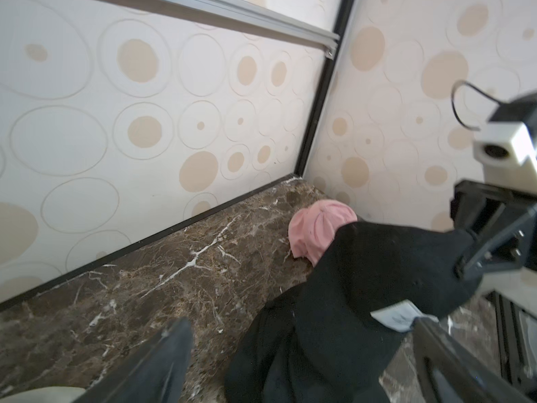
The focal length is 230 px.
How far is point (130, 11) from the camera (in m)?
0.320
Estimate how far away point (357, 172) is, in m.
0.813
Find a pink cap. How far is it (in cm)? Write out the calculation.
Pixel: (314, 223)
Edge pixels: (292, 253), (340, 202)
Apparent size = √((340 − 292)² + (253 − 202)²) = 70 px
True size ≈ 17.5 cm
Depth = focal length × true size / apparent size = 230 × 17.5 / 70 = 57.5 cm
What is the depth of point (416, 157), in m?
0.688
